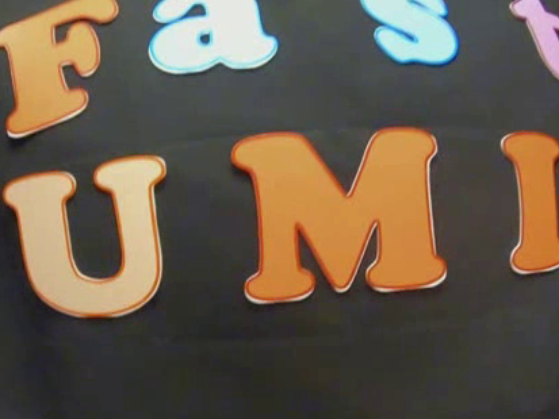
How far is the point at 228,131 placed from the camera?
71.1 centimetres

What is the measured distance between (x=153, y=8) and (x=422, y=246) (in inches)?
27.08

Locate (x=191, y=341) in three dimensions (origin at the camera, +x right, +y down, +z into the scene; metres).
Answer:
(-0.145, 0.254, 0.691)

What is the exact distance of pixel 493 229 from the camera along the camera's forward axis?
0.72m

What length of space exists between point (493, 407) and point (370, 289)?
412 mm

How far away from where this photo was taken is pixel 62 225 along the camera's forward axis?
712 millimetres

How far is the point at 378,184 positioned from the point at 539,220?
34.9 centimetres

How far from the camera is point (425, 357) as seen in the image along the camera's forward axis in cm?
69.5

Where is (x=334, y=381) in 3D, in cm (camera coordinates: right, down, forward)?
(10.7, 32.4, 68.1)

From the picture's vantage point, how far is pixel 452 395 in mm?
700

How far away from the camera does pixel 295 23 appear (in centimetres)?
72.4

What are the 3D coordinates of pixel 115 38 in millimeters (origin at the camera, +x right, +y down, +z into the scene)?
(-283, -384, 729)

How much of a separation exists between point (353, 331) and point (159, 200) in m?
0.41

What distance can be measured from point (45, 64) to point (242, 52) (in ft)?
1.26

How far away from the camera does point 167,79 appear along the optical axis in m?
0.72

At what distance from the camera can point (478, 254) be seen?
722 millimetres

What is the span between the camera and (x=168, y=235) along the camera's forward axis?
704mm

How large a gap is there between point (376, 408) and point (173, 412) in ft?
1.22
